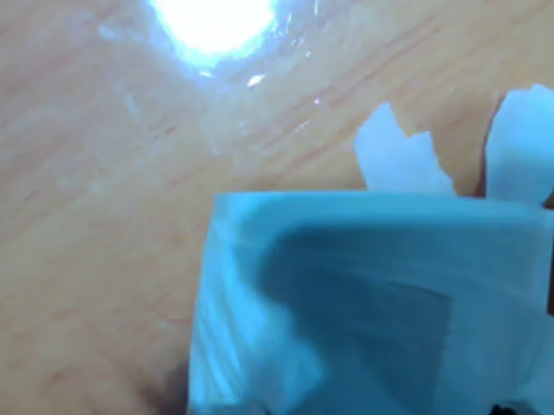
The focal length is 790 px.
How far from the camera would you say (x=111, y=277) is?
305mm

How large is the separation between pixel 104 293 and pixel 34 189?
48 mm

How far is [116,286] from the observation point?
30.6 cm

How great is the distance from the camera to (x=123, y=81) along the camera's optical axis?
0.297 meters

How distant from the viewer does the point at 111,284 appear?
306mm

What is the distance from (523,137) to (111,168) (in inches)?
6.12

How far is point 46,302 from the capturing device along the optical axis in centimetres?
30.5

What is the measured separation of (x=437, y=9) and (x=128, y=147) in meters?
0.125

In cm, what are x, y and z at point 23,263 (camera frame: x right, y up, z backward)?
(-9.8, -2.2, -30.3)

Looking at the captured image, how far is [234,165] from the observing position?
0.302 m

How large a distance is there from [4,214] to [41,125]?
37mm

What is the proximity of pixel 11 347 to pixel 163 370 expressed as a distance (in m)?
0.061

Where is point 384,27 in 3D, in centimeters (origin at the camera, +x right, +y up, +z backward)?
(3.9, 6.6, -29.8)

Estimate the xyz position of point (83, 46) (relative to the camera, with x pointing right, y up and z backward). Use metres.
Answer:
(-0.072, 0.060, -0.295)

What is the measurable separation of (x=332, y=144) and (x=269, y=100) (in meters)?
0.029

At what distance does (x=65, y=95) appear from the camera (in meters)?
0.296

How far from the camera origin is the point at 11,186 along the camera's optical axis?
299 millimetres

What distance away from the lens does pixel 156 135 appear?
0.299 metres
